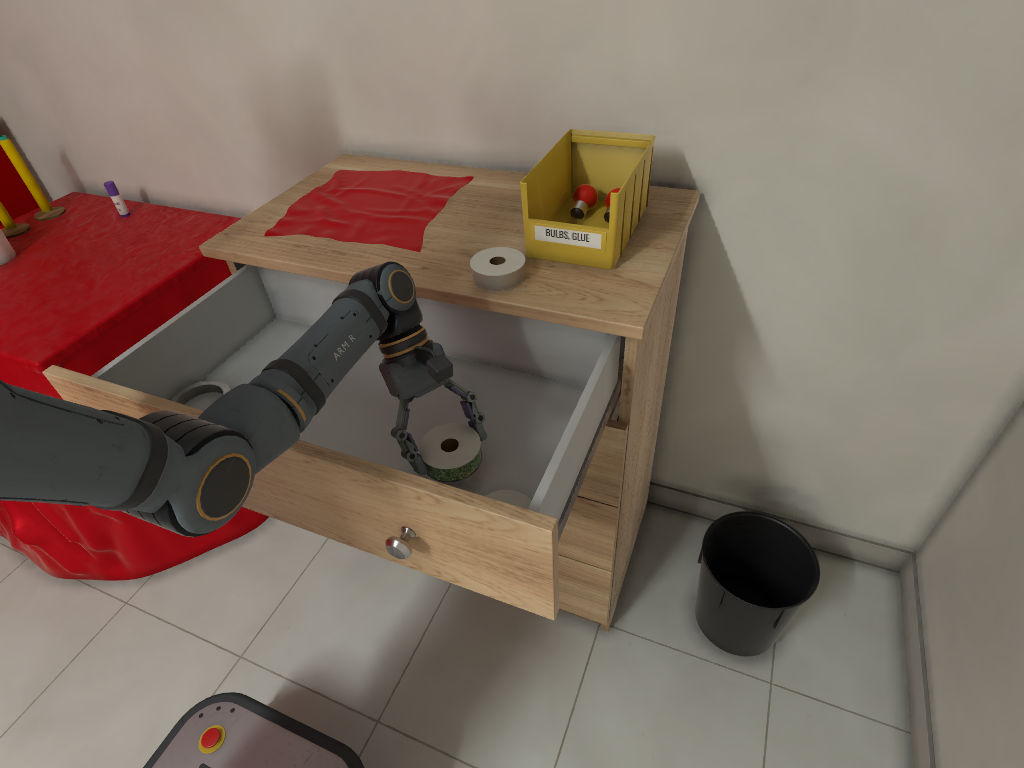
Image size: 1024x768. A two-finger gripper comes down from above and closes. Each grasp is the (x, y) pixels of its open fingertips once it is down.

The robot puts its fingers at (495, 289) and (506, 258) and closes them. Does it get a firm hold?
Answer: No

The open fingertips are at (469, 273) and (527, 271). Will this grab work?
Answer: Yes

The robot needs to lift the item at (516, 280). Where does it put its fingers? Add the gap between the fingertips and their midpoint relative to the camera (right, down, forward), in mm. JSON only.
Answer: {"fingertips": [[469, 276], [527, 271]], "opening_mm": 90, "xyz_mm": [-21, -169, 901]}

